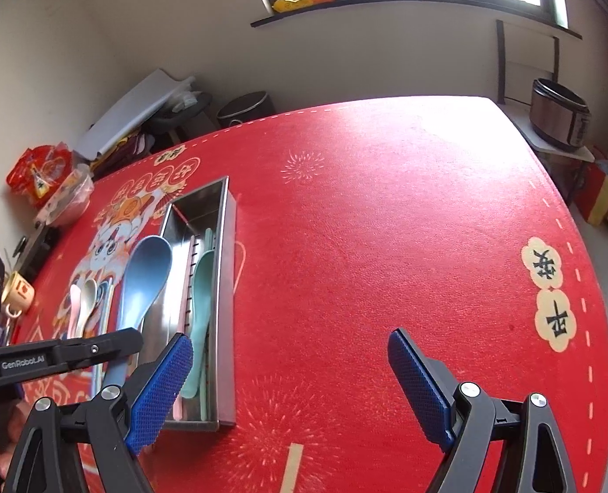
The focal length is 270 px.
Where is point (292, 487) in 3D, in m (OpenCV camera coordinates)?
(-0.005, 0.171, 0.135)

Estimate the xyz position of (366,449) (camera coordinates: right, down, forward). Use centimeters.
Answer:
(4.6, 13.7, 14.4)

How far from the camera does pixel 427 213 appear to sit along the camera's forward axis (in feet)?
0.827

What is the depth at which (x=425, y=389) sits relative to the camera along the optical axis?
7.4cm

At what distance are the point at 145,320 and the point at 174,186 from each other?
299mm

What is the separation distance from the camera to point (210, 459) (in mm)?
159

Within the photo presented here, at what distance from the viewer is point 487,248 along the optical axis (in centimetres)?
20.9

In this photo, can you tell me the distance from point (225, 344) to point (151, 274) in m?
0.082

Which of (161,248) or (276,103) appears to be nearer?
(161,248)

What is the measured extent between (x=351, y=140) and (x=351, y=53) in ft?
2.804

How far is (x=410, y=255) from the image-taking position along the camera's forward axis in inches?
9.06

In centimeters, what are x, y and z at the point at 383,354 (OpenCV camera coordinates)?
(6.0, 7.9, 18.5)

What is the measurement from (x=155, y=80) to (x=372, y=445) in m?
1.495

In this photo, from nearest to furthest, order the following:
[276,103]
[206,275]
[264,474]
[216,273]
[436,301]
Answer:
1. [264,474]
2. [436,301]
3. [216,273]
4. [206,275]
5. [276,103]

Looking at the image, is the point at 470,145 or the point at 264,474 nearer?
the point at 264,474

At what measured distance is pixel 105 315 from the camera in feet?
0.951

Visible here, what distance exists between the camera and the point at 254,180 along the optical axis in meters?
0.370

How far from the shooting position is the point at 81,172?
748mm

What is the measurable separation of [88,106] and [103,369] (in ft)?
4.188

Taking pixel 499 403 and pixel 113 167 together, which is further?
pixel 113 167

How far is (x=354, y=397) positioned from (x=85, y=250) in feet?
1.892

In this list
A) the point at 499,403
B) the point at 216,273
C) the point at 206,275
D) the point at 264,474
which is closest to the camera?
the point at 499,403

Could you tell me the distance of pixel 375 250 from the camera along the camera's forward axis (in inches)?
9.59
